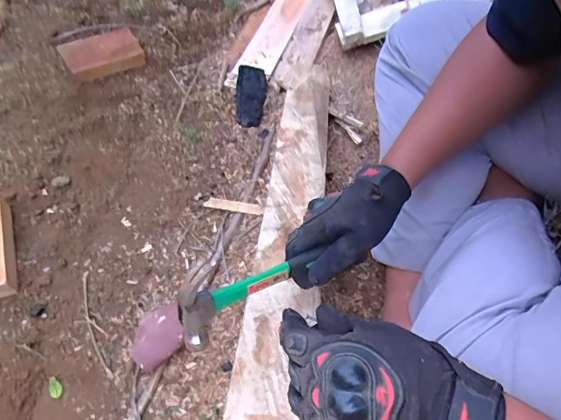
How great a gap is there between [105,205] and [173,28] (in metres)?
0.540

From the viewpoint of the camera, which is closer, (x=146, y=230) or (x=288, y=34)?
(x=146, y=230)

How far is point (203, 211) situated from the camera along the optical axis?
0.758 metres

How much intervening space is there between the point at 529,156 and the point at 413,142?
0.595ft

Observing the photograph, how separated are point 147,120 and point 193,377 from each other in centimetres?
55.0

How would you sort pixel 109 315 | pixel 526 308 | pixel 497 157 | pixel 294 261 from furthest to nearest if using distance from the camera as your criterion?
pixel 109 315 > pixel 497 157 > pixel 294 261 > pixel 526 308

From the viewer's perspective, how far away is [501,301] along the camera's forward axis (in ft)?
1.252

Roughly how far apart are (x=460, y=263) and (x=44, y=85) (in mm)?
918

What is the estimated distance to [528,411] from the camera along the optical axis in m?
0.247

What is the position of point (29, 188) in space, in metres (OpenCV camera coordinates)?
(-0.453, -0.039, 0.736)

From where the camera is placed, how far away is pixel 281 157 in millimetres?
698

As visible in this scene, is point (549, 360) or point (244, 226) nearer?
point (549, 360)

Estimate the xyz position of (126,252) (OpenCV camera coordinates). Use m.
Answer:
(-0.269, 0.074, 0.712)

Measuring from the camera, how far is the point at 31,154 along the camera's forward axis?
78.6cm

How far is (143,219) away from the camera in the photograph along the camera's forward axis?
74.0cm

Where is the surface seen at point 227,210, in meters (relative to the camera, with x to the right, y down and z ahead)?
(-0.099, 0.001, 0.760)

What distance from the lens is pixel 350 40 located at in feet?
3.070

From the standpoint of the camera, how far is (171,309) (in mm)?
645

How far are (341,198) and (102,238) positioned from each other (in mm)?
466

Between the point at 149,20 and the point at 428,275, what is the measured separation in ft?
3.081

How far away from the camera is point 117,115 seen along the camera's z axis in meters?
0.880

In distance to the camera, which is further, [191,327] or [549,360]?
[191,327]

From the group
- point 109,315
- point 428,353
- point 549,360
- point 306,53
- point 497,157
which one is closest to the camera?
point 428,353
